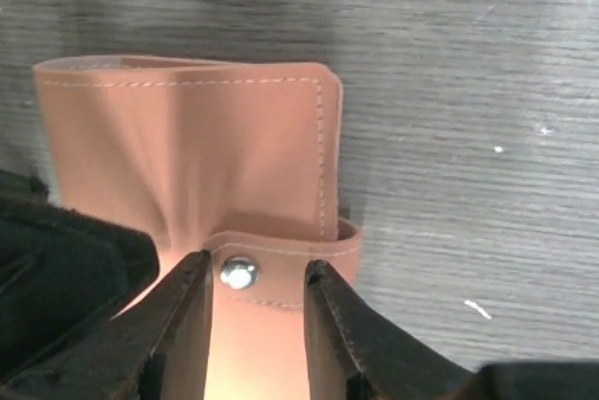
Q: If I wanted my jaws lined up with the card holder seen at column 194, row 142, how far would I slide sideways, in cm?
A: Should be 1.4 cm left.
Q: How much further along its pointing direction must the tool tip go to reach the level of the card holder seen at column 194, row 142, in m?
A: 0.020 m along the approach axis.
